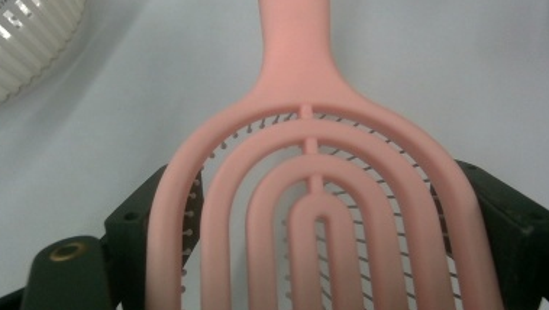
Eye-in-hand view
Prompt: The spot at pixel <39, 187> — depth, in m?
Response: 0.171 meters.

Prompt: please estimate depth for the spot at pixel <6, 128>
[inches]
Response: 7.2 inches.

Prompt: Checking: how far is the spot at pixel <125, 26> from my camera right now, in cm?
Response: 21.0 centimeters.

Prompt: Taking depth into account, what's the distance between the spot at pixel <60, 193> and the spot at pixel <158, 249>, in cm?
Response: 14.9 centimeters.

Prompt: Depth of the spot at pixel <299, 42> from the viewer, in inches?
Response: 3.2 inches.

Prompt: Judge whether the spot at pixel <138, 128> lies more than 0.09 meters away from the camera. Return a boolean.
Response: True

